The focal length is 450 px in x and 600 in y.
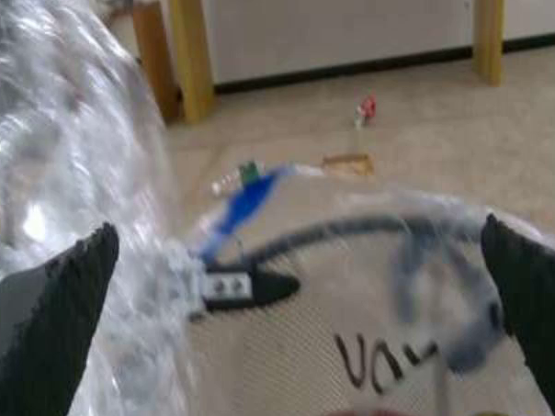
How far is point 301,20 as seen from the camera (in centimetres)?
240.5

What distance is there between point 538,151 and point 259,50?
1.538m

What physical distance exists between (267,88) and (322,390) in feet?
7.605

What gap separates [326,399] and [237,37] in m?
2.377

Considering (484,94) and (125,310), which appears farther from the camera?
(484,94)

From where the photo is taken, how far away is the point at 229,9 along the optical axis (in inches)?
97.12

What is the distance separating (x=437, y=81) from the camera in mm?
2065

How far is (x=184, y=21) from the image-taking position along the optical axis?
6.845 feet

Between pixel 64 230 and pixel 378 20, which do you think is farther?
pixel 378 20

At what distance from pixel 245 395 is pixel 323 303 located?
64mm

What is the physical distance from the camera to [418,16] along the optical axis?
7.511 ft

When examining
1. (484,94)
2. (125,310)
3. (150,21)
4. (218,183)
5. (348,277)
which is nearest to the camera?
(125,310)

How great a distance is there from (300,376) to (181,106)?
89.90 inches

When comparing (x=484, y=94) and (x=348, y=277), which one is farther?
(x=484, y=94)

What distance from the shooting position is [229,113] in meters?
2.234

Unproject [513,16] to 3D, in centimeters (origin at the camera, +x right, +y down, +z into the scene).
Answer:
(112.1, -68.1, 219.4)

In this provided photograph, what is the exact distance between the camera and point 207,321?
0.257 m

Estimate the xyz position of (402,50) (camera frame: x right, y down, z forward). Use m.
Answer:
(0.639, -0.604, 2.341)

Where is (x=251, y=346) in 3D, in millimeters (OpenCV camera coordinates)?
(-16, 62, 264)

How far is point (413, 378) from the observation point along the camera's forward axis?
249 millimetres

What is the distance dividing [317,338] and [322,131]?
5.144 ft

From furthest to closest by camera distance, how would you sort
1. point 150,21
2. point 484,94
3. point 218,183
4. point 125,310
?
point 150,21 → point 484,94 → point 218,183 → point 125,310

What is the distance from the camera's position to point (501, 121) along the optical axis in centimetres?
156.1
